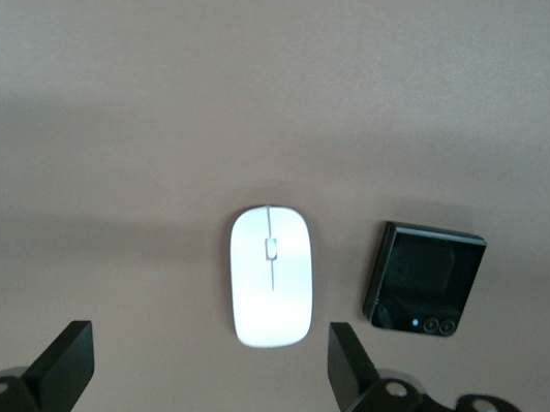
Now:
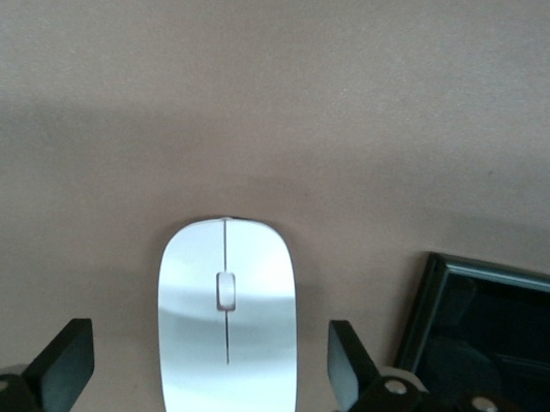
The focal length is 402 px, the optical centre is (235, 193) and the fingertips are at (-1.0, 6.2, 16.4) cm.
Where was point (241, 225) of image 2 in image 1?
[278, 210]
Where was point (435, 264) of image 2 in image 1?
[389, 228]
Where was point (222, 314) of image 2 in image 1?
[269, 262]
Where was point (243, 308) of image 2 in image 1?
[281, 258]
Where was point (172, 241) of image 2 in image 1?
[237, 221]
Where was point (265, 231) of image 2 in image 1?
[292, 213]
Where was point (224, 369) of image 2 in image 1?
[271, 293]
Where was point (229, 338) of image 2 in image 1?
[273, 275]
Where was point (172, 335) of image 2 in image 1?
[240, 275]
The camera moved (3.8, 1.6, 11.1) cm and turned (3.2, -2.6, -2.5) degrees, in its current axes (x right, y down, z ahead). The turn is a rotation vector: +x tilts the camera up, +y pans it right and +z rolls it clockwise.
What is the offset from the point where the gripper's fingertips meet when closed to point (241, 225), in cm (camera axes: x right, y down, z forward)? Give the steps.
Match in image 1: (278, 210)
Lens distortion: small
With the camera's turn undone = (278, 210) rotated by (-3.2, 2.6, 2.5) degrees = (295, 235)
Parallax in x = 295 - 241 = 54 px
Pixels from centre = 295 - 235 = 60 px
Depth = (focal length × move right - pixels from centre × move ahead) / parallax = (402 × 3.8 - 60 × 11.1) / 54 = (1527.6 - 666) / 54 = 861.6 / 54 = 16.0 cm
Right of the camera = (x - centre x) × depth / focal length = (241 - 235) × 16.0 / 402 = 0.2 cm
Down from the camera = (y - centre y) × depth / focal length = (225 - 193) × 16.0 / 402 = 1.3 cm
Offset = (right, down, depth) - fingertips = (0.2, 1.3, 16.0) - (-1.0, 6.2, 16.4) = (1.2, -4.9, -0.4) cm
Between the fingers? no
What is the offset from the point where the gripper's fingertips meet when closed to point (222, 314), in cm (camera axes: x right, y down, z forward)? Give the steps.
Match in image 1: (269, 262)
Lens distortion: small
With the camera's turn undone = (269, 262) rotated by (-3.2, 2.6, 2.5) degrees = (284, 288)
Parallax in x = 284 - 222 = 62 px
Pixels from centre = 284 - 235 = 49 px
Depth = (focal length × move right - pixels from centre × move ahead) / parallax = (402 × 3.8 - 49 × 11.1) / 62 = (1527.6 - 543.9) / 62 = 983.7 / 62 = 15.9 cm
Right of the camera = (x - centre x) × depth / focal length = (222 - 235) × 15.9 / 402 = -0.5 cm
Down from the camera = (y - centre y) × depth / focal length = (314 - 193) × 15.9 / 402 = 4.8 cm
Offset = (right, down, depth) - fingertips = (-0.5, 4.8, 15.9) - (-1.0, 6.2, 16.4) = (0.5, -1.4, -0.5) cm
Between the fingers? maybe
